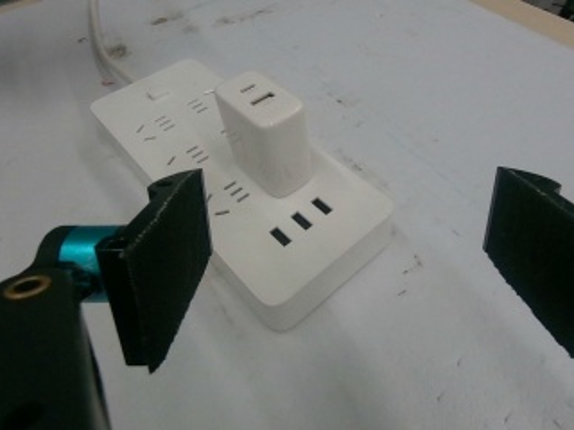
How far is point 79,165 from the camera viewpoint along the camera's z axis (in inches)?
11.44

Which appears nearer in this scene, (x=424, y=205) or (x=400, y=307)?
(x=400, y=307)

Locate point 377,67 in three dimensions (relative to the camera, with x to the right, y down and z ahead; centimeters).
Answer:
(7.9, -12.8, 33.2)

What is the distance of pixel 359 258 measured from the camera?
201 millimetres

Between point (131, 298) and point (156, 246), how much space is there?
13 millimetres

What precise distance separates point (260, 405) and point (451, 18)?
0.39 metres

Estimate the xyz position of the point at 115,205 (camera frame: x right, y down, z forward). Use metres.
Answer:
(-0.110, -0.006, 0.262)

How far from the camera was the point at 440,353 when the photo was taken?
0.18 metres

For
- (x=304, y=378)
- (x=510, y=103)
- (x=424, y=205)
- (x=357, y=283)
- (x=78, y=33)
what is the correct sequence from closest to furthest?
(x=304, y=378) → (x=357, y=283) → (x=424, y=205) → (x=510, y=103) → (x=78, y=33)

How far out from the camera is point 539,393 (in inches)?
6.39

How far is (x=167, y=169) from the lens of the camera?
235mm

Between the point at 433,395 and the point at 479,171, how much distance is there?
147 mm

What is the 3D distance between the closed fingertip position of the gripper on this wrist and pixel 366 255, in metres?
0.10

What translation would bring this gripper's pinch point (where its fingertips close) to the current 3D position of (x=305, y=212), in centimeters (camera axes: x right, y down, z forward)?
(-0.7, -0.8, 9.1)

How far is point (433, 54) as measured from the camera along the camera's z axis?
0.34 m

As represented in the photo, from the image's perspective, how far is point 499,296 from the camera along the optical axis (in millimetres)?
192

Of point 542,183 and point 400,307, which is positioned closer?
point 542,183

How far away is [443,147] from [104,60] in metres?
0.32

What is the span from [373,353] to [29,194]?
249mm

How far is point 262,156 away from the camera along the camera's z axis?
19.2 centimetres

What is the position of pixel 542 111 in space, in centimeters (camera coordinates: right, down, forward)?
(19.0, -7.7, 27.4)

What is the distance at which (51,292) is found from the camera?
0.07 metres

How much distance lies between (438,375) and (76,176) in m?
0.26

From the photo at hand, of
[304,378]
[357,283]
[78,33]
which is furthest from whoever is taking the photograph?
[78,33]

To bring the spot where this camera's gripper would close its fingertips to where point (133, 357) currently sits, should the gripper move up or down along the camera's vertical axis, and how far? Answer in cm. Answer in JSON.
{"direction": "down", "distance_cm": 2.2}

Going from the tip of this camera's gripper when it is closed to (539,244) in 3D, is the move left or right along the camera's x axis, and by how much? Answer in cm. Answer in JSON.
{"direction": "right", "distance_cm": 4.1}
